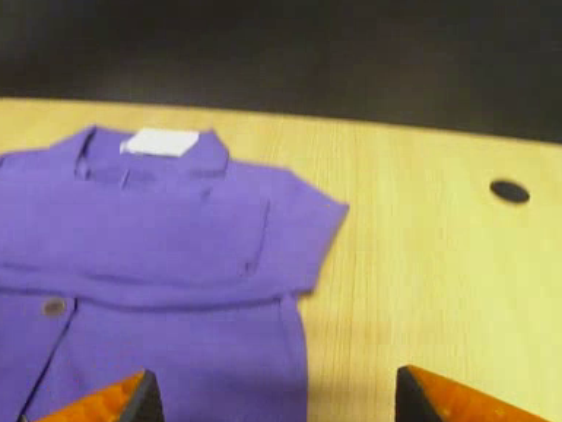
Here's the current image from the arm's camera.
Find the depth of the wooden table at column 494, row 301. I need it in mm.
The wooden table at column 494, row 301 sits about 388 mm away.

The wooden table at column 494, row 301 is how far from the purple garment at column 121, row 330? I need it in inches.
Just about 12.5 in.

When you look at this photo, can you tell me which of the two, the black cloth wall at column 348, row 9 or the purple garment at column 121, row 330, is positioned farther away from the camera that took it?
The black cloth wall is the farther one.

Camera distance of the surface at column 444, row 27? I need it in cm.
Maybe 50.4 cm.

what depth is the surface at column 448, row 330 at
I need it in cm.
35.7 cm from the camera.

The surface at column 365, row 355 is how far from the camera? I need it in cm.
The camera is 33.8 cm from the surface at column 365, row 355.

